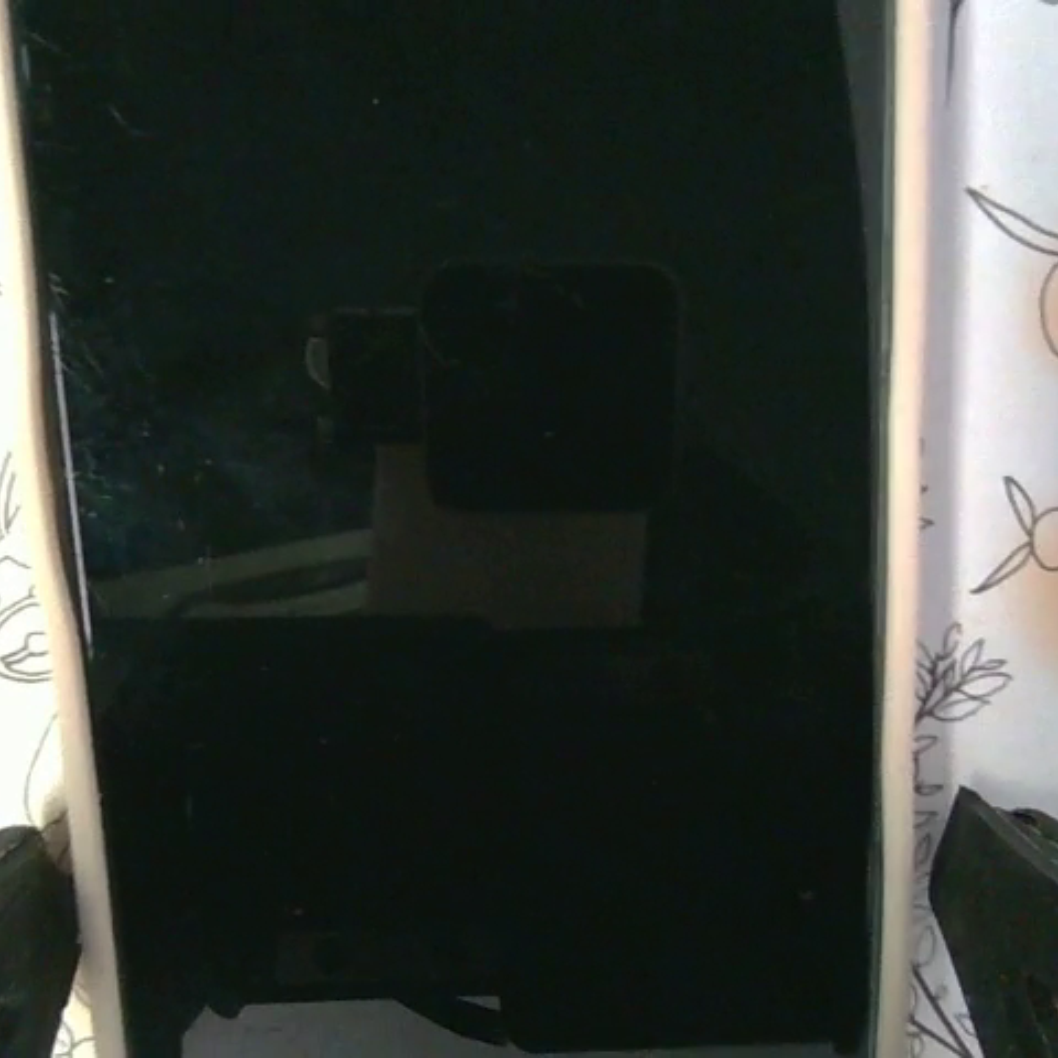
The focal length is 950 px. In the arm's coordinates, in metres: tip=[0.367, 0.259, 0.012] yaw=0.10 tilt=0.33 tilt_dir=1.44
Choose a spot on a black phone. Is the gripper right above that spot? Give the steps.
Black phone: pixel (452, 236)
Where the gripper would land: (525, 874)
Gap right in the image ~ -0.006 m
Gap up in the image ~ 0.062 m
Image right, in the arm's axes = (cos(yaw), sin(yaw)) = (cos(0.10), sin(0.10)) = (0.995, 0.100)
Image up, in the arm's axes = (-sin(yaw), cos(yaw)) = (-0.100, 0.995)
Move = gap right * image right + gap up * image up = -0.006 * (0.995, 0.100) + 0.062 * (-0.100, 0.995) = (-0.012, 0.061) m
Target = tip + move = (0.367, 0.259) + (-0.012, 0.061) = (0.355, 0.320) m
Length of the move = sqrt((-0.012)**2 + 0.061**2) = 0.062 m
Lined up (within 0.02 m)? 0.062 >= 0.02, so no
